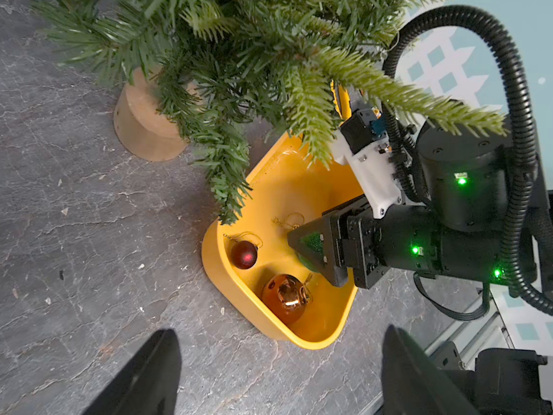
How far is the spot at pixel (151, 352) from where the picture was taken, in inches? Roughly 3.1 inches.
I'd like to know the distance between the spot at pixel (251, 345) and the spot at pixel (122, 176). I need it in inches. Roughly 8.1 inches.
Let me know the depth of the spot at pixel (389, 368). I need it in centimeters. Roughly 8.9 centimeters.
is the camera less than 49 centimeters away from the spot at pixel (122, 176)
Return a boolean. True
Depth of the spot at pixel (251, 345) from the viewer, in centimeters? Roughly 34.3 centimeters.
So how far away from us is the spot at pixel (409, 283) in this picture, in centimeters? Roughly 55.3 centimeters.
